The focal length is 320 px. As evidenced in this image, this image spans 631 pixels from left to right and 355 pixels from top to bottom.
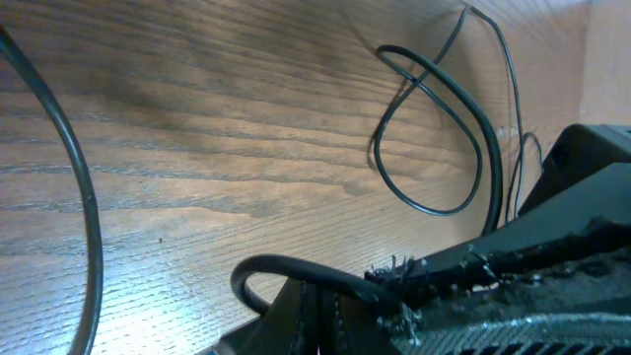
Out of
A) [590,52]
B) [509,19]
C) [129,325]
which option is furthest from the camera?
[590,52]

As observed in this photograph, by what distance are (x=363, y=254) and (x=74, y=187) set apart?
0.202 metres

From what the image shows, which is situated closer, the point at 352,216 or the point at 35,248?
the point at 35,248

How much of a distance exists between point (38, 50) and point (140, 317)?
4.84 inches

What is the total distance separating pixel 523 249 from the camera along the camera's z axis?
0.071 m

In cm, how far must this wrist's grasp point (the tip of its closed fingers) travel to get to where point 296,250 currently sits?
12.3

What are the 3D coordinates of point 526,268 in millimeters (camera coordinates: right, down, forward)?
(46, 20, 70)

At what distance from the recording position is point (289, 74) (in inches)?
7.93

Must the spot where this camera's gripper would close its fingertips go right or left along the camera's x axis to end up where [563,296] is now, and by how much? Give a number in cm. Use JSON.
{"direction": "right", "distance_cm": 5.0}

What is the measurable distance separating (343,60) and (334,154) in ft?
0.225

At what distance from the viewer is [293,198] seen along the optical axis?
21.2cm

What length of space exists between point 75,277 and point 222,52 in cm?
12.7

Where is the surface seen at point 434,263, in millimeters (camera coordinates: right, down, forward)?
(27, 20, 74)

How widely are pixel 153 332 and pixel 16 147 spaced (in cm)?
10.2

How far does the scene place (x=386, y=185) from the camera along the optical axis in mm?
280

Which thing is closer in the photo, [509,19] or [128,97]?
[128,97]

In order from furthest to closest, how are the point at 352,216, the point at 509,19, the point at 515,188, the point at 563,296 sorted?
1. the point at 515,188
2. the point at 509,19
3. the point at 352,216
4. the point at 563,296

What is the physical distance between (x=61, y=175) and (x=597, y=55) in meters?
1.087

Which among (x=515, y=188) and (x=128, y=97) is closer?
(x=128, y=97)

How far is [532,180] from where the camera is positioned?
57.7 centimetres

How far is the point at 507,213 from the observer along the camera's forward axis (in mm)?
497

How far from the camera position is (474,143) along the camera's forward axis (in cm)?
39.2

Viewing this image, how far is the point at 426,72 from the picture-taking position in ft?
1.013

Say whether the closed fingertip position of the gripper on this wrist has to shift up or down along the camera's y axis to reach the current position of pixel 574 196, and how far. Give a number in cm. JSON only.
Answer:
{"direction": "up", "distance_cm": 2.9}

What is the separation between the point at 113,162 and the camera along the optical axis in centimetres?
14.2

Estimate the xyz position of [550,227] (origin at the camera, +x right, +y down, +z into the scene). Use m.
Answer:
(0.054, 0.011, 0.074)

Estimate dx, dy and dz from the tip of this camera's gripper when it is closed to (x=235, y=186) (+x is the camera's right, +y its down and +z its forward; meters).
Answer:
(-0.046, -0.029, 0.088)
